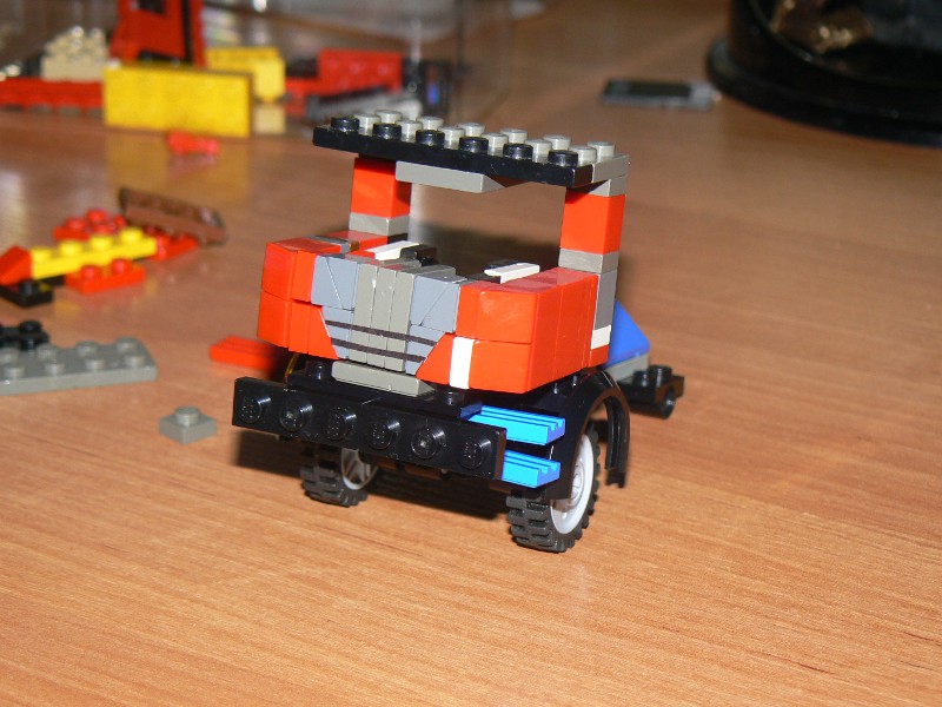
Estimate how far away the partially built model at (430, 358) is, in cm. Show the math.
Edges: (234, 384), (683, 384)
Real span ≈ 8.1 cm
Span in pixels = 683 − 234 = 449 px
Focal length ≈ 2420 px
Depth = focal length × real span ÷ span in pixels = 2420 × 8.1 ÷ 449 = 43.7 cm
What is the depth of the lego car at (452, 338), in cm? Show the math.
Edges: (235, 383), (682, 383)
Real span ≈ 8.0 cm
Span in pixels = 682 − 235 = 447 px
Depth = focal length × real span ÷ span in pixels = 2420 × 8.0 ÷ 447 = 43.3 cm
